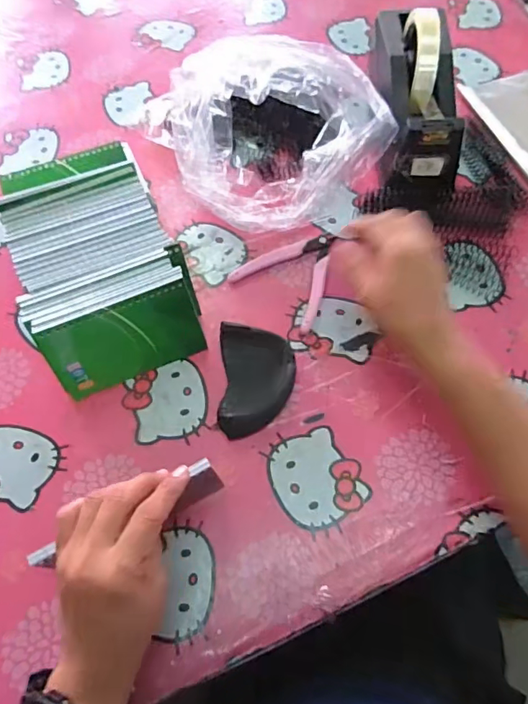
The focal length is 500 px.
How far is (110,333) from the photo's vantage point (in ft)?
1.406

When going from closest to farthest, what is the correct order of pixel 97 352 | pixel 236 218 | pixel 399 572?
pixel 399 572
pixel 97 352
pixel 236 218

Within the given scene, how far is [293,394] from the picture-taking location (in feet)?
1.484

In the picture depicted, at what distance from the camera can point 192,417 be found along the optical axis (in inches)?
17.59

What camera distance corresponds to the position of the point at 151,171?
58.1 centimetres

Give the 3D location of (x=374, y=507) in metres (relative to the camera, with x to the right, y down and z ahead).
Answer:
(0.092, 0.129, 0.413)

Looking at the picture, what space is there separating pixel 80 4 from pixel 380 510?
80.1 cm

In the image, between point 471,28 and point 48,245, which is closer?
point 48,245

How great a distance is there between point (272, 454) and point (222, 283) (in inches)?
7.19

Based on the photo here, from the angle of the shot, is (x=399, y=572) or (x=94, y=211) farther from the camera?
(x=94, y=211)

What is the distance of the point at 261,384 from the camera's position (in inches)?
17.40

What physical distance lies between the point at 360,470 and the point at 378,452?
23mm

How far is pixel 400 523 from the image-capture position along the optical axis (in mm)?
405

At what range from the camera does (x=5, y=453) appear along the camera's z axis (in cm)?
43.6

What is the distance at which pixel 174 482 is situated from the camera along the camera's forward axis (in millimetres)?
328

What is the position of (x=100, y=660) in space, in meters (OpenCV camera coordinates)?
(-0.094, 0.177, 0.285)

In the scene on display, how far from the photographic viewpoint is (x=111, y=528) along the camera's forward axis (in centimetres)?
29.8

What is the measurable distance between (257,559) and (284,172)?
1.329ft

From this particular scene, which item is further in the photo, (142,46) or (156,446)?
(142,46)

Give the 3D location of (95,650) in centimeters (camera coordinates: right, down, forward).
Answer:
(-9.6, 17.0, 28.3)

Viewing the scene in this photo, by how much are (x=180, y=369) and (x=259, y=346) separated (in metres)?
0.080

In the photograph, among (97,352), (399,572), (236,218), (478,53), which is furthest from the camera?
(478,53)

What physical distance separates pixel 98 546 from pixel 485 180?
533mm
